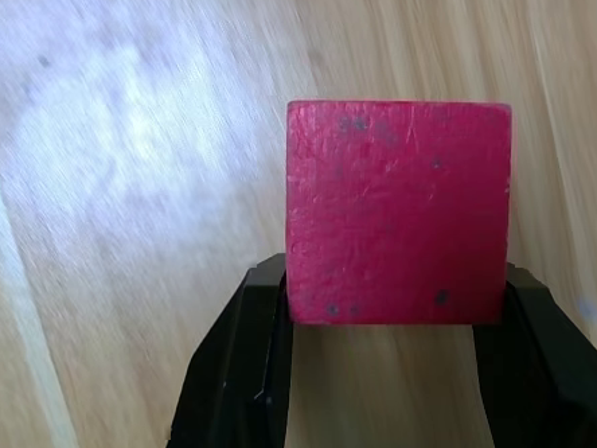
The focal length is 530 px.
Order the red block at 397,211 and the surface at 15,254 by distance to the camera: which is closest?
the red block at 397,211
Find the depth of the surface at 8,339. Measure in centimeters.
13.6 cm
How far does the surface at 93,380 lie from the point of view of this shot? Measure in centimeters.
13.6 cm
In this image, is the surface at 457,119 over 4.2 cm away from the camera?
yes
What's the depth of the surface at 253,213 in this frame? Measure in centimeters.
13.7 cm
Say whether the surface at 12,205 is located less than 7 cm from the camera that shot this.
no
